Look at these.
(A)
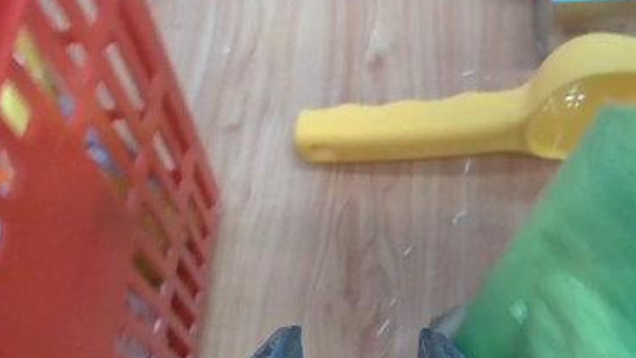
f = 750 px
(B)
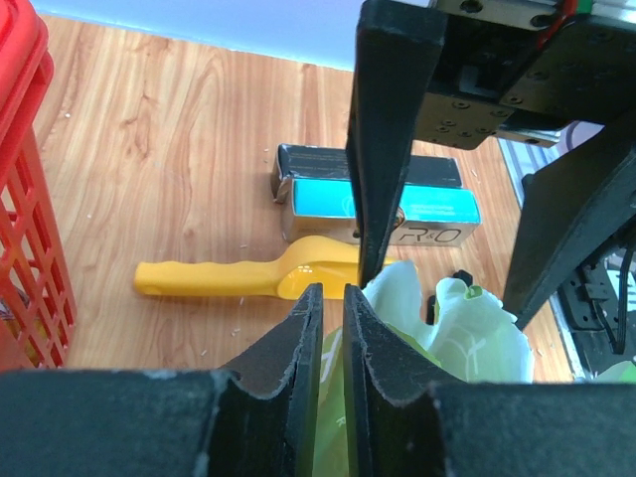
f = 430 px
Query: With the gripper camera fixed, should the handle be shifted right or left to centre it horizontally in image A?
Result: left
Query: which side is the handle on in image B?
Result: left
